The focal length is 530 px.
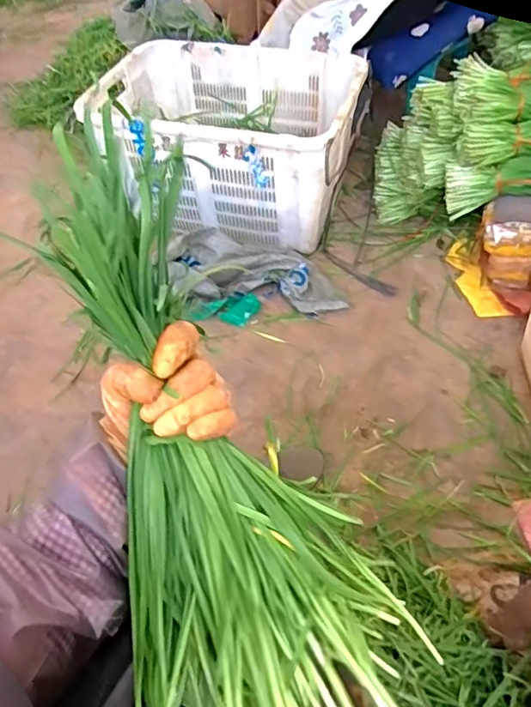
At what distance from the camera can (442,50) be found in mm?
1640

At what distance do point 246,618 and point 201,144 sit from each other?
1138 mm

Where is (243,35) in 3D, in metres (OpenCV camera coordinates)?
(-0.093, -1.347, 2.234)

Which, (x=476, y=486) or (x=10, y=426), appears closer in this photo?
(x=476, y=486)

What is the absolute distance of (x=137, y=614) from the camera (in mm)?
370

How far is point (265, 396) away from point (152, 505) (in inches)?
32.97

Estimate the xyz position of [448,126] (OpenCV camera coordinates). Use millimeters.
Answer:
(466, -580, 1347)

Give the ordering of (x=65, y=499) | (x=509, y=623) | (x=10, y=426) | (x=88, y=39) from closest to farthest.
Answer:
(x=65, y=499)
(x=509, y=623)
(x=10, y=426)
(x=88, y=39)

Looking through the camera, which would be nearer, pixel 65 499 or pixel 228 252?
pixel 65 499

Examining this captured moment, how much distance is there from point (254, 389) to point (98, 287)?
898mm

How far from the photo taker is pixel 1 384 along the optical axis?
1.25 meters

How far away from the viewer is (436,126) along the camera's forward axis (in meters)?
1.37

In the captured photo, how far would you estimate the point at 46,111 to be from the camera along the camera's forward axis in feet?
6.46

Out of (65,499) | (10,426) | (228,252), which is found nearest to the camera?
(65,499)

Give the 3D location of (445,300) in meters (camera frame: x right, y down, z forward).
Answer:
(0.466, -0.137, 1.367)

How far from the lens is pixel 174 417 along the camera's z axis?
357 mm

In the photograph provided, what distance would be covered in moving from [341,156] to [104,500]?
48.53 inches

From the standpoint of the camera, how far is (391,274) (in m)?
1.44

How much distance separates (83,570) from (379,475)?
775 millimetres

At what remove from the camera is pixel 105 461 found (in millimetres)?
377

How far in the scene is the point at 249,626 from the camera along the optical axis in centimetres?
35.7

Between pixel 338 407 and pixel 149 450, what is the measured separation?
83.0 centimetres

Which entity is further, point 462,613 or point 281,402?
point 281,402
